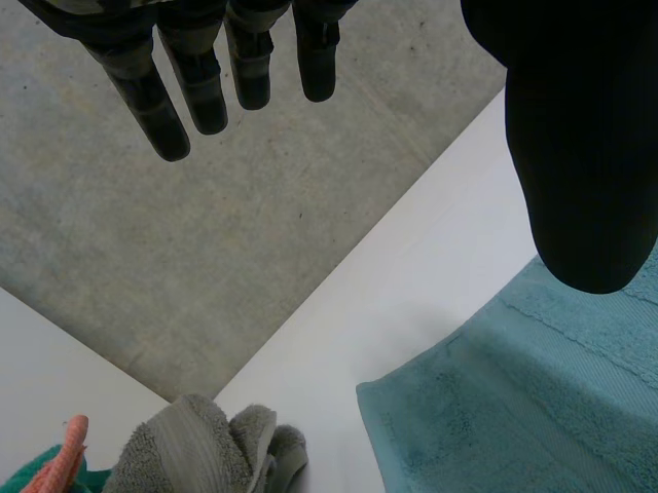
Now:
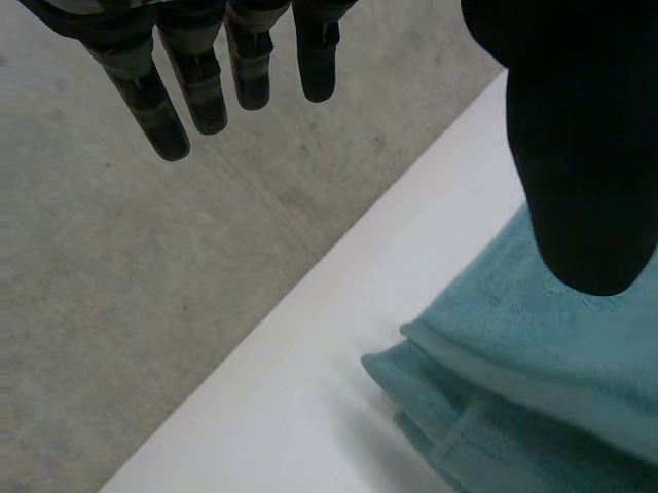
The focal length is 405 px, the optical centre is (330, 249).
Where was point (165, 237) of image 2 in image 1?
[281, 146]
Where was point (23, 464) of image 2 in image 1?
[174, 349]
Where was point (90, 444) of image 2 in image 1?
[225, 336]
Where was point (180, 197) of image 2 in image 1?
[293, 105]
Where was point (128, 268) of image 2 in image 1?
[249, 176]
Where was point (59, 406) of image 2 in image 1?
[198, 302]
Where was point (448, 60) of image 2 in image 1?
out of view
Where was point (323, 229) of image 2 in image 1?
[431, 136]
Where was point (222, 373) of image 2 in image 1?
[340, 275]
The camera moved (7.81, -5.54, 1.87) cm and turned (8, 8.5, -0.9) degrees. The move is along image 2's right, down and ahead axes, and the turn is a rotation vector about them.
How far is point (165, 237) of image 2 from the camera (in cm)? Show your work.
In image 1: (281, 146)
Lens distortion: small
Without the rotation = (281, 146) rotated by (-8, -8.5, 0.9) degrees = (222, 201)
Disparity in x = 222 - 165 = 57 px
Pixels from centre = 222 - 330 = -108 px
Depth = (focal length * move right - pixels from centre * move ahead) / disparity = (405 * 7.81 - (-108) * 1.87) / 57 = (3163.05 - (-201.96)) / 57 = 3365.01 / 57 = 59.0 cm
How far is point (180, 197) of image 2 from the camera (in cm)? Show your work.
In image 1: (293, 105)
Lens distortion: small
Without the rotation = (293, 105) rotated by (-8, -8.5, 0.9) degrees = (236, 162)
Disparity in x = 236 - 180 = 56 px
Pixels from centre = 236 - 330 = -94 px
Depth = (focal length * move right - pixels from centre * move ahead) / disparity = (405 * 7.81 - (-94) * 1.87) / 56 = (3163.05 - (-175.78)) / 56 = 3338.83 / 56 = 59.6 cm
